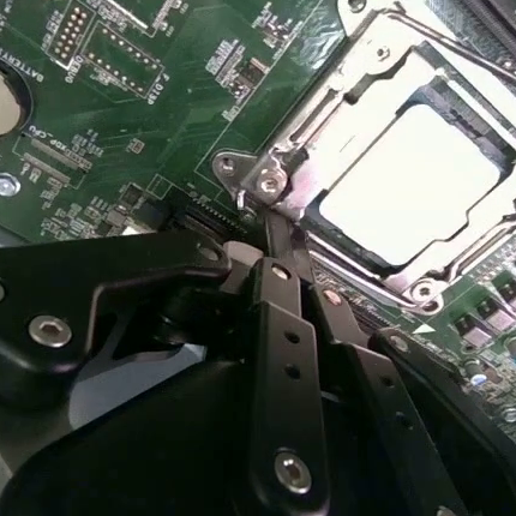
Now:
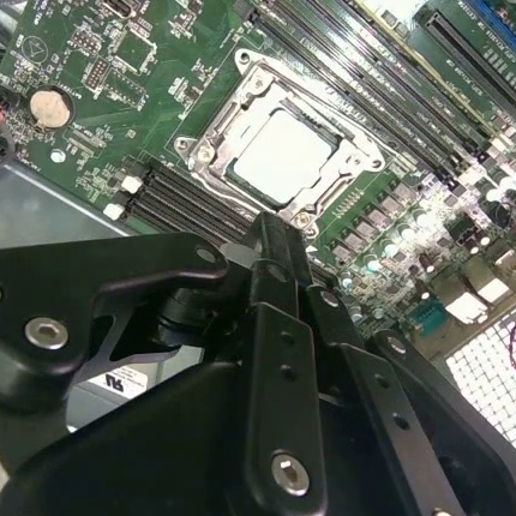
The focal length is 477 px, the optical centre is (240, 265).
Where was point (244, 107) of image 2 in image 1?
[350, 98]
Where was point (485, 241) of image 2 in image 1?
out of view
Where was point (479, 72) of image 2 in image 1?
out of view
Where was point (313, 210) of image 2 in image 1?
[444, 275]
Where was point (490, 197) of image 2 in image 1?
out of view
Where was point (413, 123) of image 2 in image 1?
out of view
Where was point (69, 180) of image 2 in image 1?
[29, 225]
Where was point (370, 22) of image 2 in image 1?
out of view
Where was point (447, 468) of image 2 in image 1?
on the gripper
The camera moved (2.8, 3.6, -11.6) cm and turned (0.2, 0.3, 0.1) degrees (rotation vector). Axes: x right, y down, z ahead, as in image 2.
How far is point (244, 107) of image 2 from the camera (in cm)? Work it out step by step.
Same point in image 1: (350, 98)
Lens distortion: small
Corrected for the turn = (350, 98) rotated by (-0.2, -0.3, -0.1) degrees = (347, 100)
Shift in x = 347 - 244 = 103 px
Pixels from centre = 347 - 240 = 107 px
Depth = (focal length * move right - pixels from centre * move ahead) / shift = (477 * 2.8 - 107 * (-11.6)) / 103 = (1335.6 - (-1241.2)) / 103 = 2576.8 / 103 = 25.0 cm
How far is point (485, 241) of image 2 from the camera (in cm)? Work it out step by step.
Same point in image 1: out of view, so can't triangulate
Estimated depth: about 29.0 cm
